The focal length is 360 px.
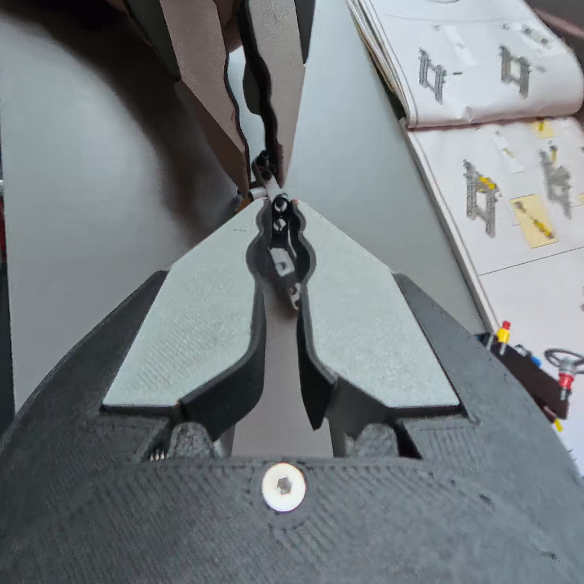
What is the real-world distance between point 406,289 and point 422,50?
0.312 metres

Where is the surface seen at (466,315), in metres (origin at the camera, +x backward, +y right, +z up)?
(-0.260, 0.121, -0.013)

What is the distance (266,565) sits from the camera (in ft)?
0.158

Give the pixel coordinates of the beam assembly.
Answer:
(263, 189)

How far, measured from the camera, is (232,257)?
100mm

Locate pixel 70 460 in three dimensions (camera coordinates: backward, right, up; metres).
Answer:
(-0.060, -0.034, -0.025)

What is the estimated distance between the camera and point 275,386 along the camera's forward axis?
0.708 feet

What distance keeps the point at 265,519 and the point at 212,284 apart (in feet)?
0.176

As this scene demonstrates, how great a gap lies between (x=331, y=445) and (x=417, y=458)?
6.50 inches

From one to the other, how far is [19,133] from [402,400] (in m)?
0.256

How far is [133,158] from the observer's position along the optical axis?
219mm

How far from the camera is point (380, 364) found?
0.248ft

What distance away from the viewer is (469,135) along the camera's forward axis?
0.963ft

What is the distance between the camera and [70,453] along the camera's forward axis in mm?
61

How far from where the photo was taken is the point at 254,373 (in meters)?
0.079
